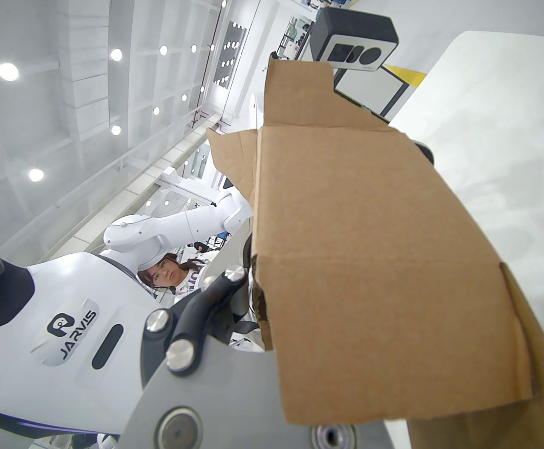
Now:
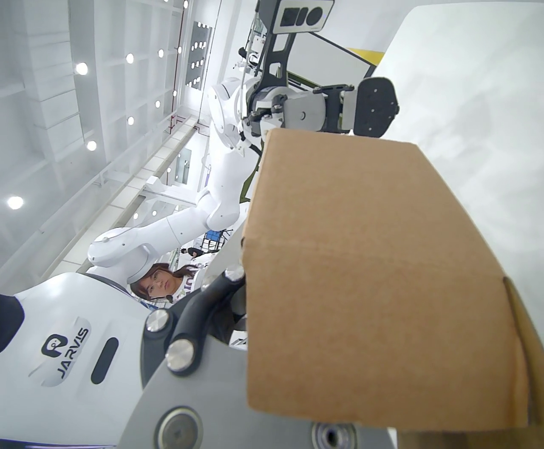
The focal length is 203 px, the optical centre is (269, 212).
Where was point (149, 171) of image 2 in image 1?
[167, 162]
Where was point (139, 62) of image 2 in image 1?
[171, 55]
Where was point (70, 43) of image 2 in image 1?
[108, 28]
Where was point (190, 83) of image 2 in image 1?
[218, 81]
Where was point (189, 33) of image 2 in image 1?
[224, 32]
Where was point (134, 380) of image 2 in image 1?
[133, 373]
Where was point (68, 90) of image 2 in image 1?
[101, 74]
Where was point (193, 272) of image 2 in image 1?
[199, 267]
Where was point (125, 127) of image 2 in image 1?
[150, 116]
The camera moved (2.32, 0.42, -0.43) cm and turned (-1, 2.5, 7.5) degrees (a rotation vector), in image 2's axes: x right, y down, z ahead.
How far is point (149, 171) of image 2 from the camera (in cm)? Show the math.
Match in image 1: (167, 162)
Lens distortion: small
Corrected for the turn = (167, 162) rotated by (1, -2.5, -7.5) degrees = (149, 172)
Shift in y = 172 - 171 = 1 px, too small to triangulate
Estimated depth ≈ 578.9 cm
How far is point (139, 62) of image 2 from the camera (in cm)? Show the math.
Match in image 1: (171, 55)
Lens distortion: too large to triangulate
Estimated depth ≈ 465.2 cm
